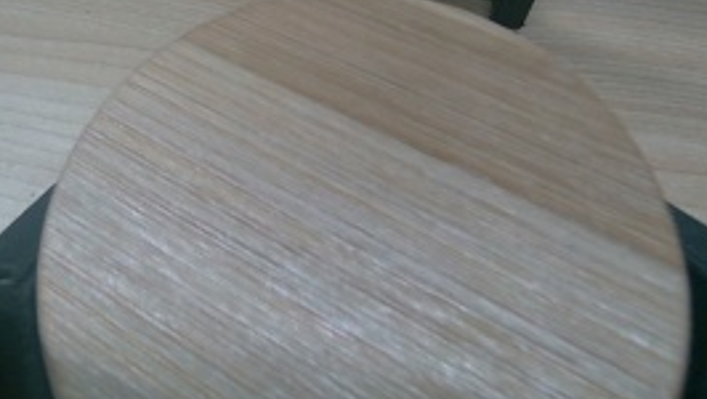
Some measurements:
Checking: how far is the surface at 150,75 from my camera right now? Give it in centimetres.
6.3 centimetres

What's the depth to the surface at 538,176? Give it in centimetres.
6.4 centimetres

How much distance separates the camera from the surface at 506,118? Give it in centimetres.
6.5 centimetres

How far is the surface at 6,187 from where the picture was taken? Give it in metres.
0.150 metres

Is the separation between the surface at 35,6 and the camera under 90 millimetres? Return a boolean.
False

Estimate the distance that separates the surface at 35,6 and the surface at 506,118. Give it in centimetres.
17.5 centimetres

